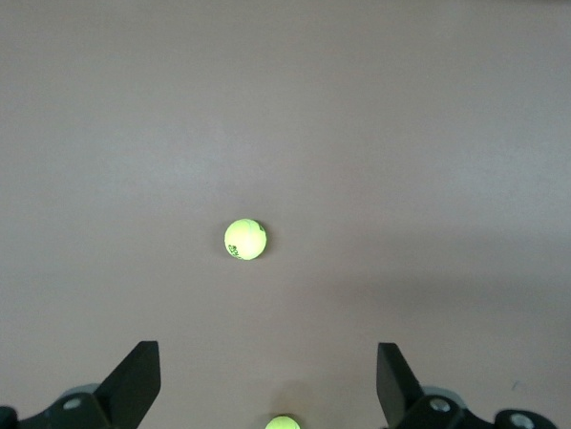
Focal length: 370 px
camera to the spot at pixel x=39, y=324 distance pls
A) 67.9 cm B) 46.4 cm
A
The spot at pixel x=430, y=143 — depth?
A) 22.8 cm B) 37.9 cm C) 62.9 cm
C
What distance is the spot at pixel x=243, y=72 from the camera at?
A) 96.7 cm B) 63.7 cm
B
